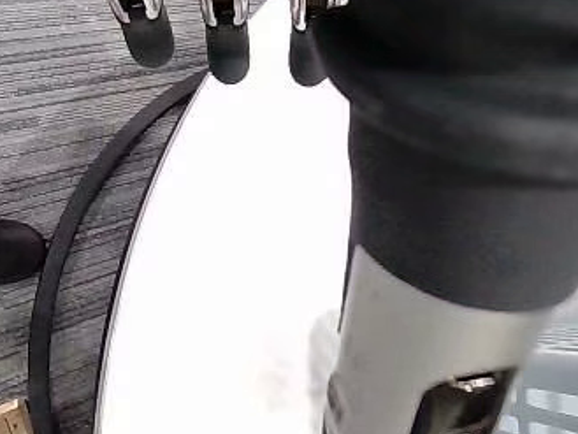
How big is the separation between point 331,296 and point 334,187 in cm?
6.7

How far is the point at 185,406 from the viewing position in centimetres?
26.7

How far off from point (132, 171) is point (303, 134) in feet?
1.31

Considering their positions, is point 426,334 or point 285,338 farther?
point 285,338

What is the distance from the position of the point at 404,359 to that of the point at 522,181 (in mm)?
32

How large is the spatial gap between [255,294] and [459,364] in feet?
0.74

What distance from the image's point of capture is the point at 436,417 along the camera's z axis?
81mm

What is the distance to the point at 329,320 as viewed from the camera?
0.32 m

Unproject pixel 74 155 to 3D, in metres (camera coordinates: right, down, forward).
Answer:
(-0.255, -0.074, 0.628)

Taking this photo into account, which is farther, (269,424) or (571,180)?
(269,424)

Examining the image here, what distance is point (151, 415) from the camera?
0.843 feet

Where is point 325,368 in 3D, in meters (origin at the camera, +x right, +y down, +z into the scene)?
(0.022, 0.089, 0.317)

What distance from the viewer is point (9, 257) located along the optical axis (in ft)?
1.86

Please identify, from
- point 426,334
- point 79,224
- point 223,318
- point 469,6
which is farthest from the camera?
point 79,224

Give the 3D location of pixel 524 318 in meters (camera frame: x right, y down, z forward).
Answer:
(0.031, 0.013, 0.070)

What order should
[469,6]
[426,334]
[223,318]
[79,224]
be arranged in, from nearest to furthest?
[469,6], [426,334], [223,318], [79,224]

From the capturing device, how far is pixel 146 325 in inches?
10.31

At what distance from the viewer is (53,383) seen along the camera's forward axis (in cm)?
60.1

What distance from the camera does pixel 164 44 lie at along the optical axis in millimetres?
181

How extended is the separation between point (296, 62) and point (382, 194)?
0.12 m

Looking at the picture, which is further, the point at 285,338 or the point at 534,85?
the point at 285,338

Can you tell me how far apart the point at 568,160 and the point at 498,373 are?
0.04 m

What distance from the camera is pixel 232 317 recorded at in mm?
286
